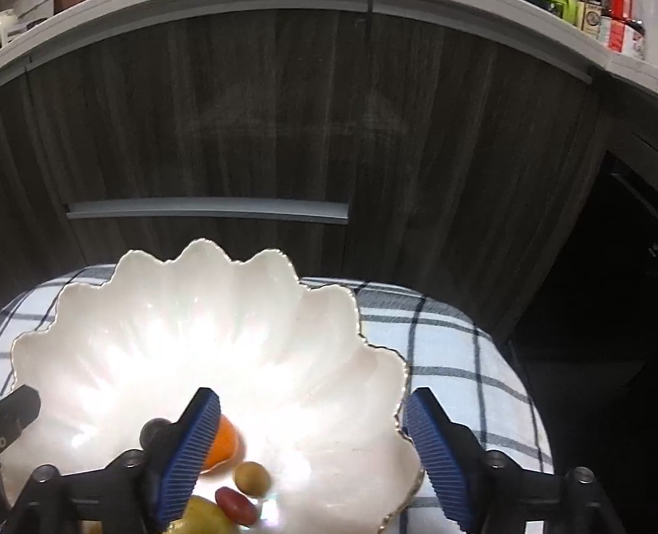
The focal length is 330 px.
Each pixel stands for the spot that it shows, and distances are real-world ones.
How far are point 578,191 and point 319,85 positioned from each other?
45.4 cm

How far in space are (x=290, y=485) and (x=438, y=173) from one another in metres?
0.459

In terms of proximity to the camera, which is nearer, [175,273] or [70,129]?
[175,273]

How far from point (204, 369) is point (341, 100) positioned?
0.377m

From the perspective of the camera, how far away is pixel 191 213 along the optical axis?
1.756 ft

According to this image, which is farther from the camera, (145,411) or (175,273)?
(175,273)

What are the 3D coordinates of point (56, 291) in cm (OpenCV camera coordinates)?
(-30.7, 1.8, 28.1)

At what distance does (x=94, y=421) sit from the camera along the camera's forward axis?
0.604 feet

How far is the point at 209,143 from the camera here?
46.0 centimetres

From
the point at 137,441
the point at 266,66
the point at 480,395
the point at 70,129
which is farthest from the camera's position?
the point at 70,129

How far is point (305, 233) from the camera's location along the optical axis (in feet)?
1.856

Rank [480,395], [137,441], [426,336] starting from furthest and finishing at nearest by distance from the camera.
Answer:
[426,336] → [480,395] → [137,441]

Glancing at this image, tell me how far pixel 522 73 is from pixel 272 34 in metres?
0.345

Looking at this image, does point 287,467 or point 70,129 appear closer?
point 287,467

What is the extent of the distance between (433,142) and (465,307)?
1.236 feet

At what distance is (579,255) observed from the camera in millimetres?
447

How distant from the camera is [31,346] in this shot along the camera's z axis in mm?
167

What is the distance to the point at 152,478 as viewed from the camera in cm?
5.9

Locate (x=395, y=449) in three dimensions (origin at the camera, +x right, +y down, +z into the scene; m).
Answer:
(0.036, 0.094, 0.152)

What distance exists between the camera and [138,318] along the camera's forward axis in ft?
0.772

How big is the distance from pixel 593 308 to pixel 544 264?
0.152 m

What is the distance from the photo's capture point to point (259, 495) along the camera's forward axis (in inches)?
6.41

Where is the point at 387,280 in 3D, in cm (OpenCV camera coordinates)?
(11.3, 2.6, 63.3)
